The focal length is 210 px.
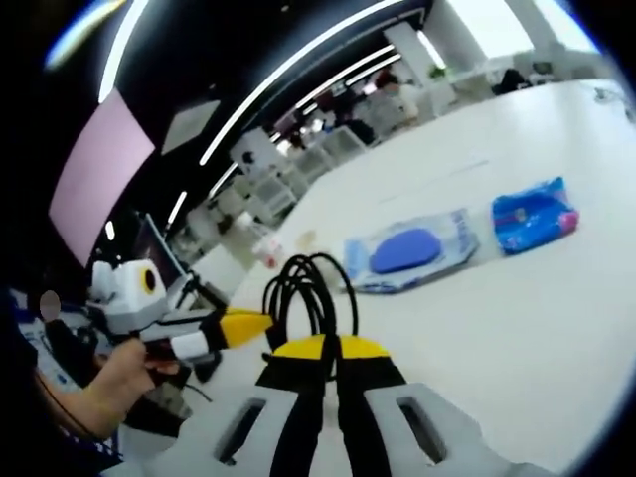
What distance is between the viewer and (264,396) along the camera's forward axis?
0.052 meters

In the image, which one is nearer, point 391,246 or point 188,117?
point 391,246

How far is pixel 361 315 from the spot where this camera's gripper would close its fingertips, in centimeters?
14.9

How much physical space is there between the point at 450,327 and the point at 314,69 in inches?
223.39

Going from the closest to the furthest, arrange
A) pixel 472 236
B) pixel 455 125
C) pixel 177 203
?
pixel 472 236 < pixel 455 125 < pixel 177 203

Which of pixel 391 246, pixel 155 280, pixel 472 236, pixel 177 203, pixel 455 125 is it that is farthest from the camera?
pixel 177 203

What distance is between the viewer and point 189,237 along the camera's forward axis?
4.511 metres

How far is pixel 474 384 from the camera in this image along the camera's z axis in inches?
4.58

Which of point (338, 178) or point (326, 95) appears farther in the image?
point (326, 95)

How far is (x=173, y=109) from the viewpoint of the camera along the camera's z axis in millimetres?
1763

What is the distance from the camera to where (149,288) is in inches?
5.87

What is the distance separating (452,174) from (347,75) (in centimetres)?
528.5

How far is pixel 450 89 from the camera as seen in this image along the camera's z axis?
180.6 cm

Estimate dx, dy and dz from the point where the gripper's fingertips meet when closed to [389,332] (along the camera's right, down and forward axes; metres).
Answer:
(0.059, 0.048, 0.093)

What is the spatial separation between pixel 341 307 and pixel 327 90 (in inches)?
133.79

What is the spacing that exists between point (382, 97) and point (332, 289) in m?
2.468

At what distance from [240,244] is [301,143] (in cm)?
280.2

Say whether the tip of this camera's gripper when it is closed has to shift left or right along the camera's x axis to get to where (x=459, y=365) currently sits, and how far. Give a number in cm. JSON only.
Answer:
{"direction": "right", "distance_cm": 10.8}

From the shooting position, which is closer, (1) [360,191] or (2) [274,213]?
(1) [360,191]

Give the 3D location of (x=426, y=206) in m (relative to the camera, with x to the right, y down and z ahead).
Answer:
(0.181, -0.067, 0.354)

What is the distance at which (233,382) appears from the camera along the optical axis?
0.980 ft

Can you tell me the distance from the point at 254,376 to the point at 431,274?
31.2cm

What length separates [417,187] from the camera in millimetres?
424

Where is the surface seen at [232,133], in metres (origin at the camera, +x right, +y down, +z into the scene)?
(-2.467, -2.797, 4.474)

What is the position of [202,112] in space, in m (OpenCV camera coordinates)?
(-1.924, -1.985, 2.333)

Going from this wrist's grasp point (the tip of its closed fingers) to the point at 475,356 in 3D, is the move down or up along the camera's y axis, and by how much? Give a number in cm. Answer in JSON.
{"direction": "down", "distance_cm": 4.8}

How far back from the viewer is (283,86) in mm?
3935
